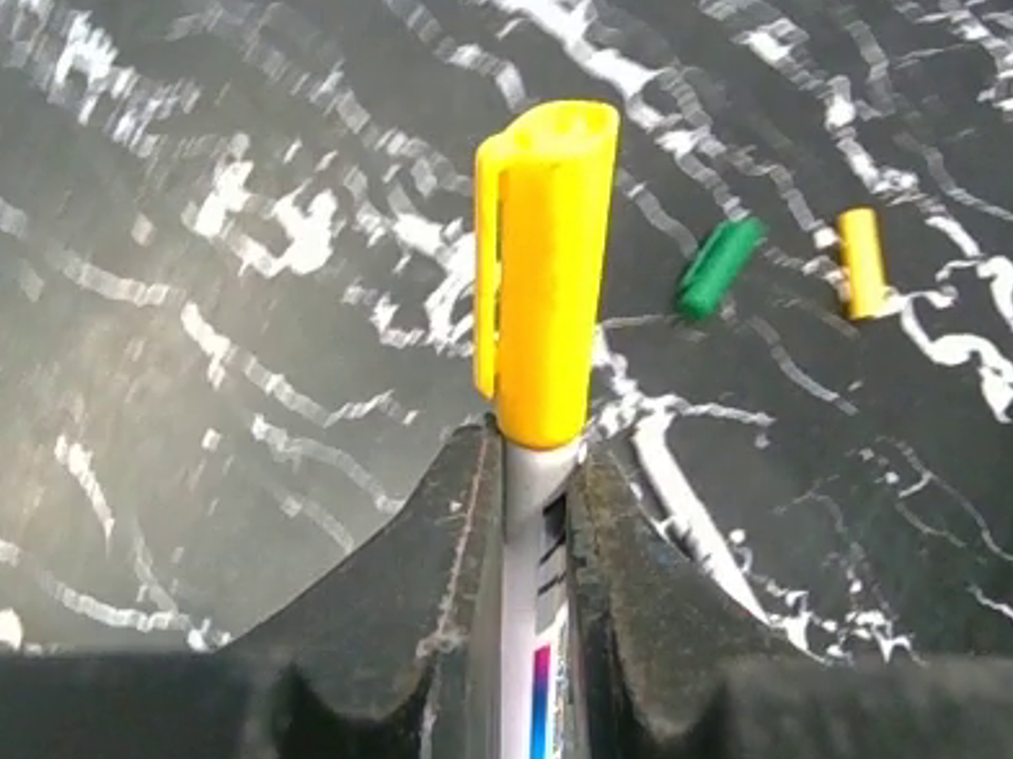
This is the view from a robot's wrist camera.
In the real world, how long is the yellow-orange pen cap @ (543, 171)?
about 39 millimetres
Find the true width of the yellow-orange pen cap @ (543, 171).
about 13 millimetres
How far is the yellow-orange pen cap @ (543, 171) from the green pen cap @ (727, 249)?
about 288 millimetres
